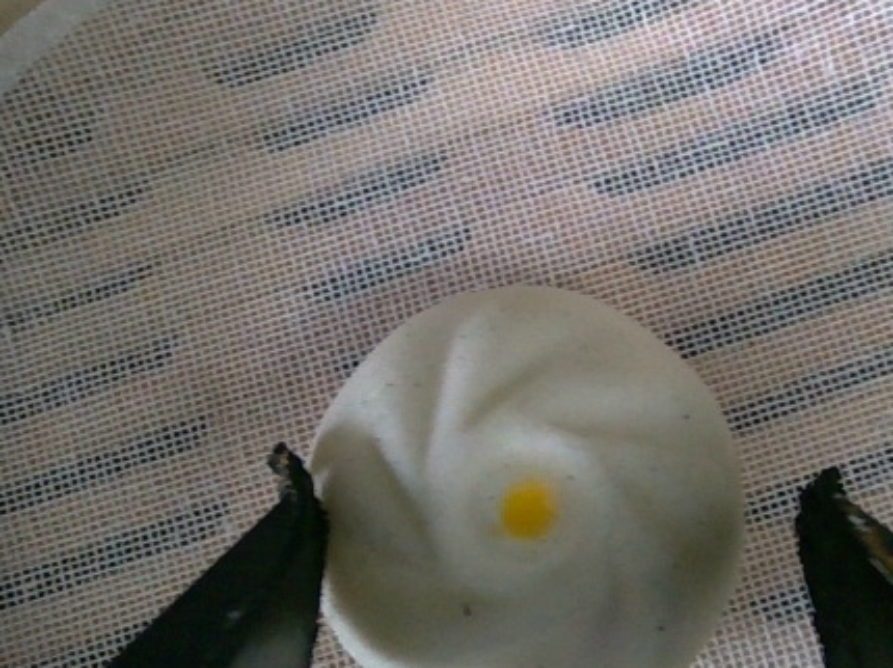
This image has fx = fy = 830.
claw alignment to the yellow-rimmed steamer basket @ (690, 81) - 2.5cm right, 3.9cm up
fingers to the yellow-rimmed steamer basket forward along the tool axis - 5.7cm
